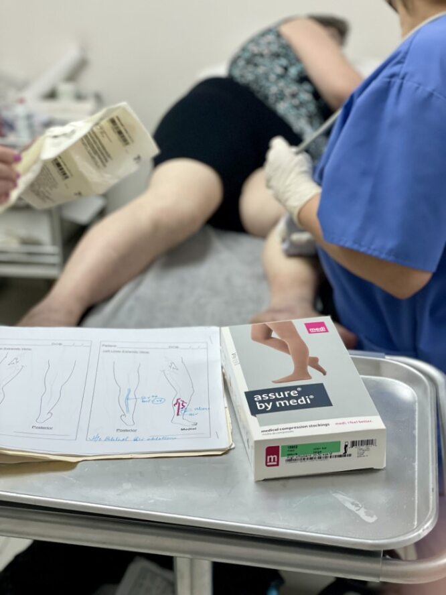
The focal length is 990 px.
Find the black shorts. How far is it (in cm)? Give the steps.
Location: (221, 138)
Opposite edges: (202, 82), (242, 229)
Size in the image = √((242 − 202)² + (229 − 82)²) = 152 px
True size ≈ 32.6 cm
Distance from the camera = focal length × true size ÷ size in the image = 990 × 32.6 ÷ 152 = 212.3 cm
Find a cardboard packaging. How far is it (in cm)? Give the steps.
Location: (300, 399)
Opposite edges: (240, 325), (356, 468)
Size in the image = √((356 − 240)² + (468 − 325)²) = 184 px
True size ≈ 22.9 cm
Distance from the camera = focal length × true size ÷ size in the image = 990 × 22.9 ÷ 184 = 123.2 cm
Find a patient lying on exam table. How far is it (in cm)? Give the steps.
Location: (211, 162)
Opposite edges: (51, 323), (345, 25)
Size in the image = √((345 − 51)² + (323 − 25)²) = 419 px
True size ≈ 88.5 cm
Distance from the camera = focal length × true size ÷ size in the image = 990 × 88.5 ÷ 419 = 209.1 cm
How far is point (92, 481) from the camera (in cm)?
120.9
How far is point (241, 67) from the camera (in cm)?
230.7
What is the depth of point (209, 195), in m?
2.037
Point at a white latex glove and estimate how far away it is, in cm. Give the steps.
Location: (289, 176)
Opposite edges: (276, 137), (298, 224)
Size in the image = √((298 − 276)² + (224 − 137)²) = 90 px
True size ≈ 15.6 cm
Distance from the camera = focal length × true size ÷ size in the image = 990 × 15.6 ÷ 90 = 171.6 cm
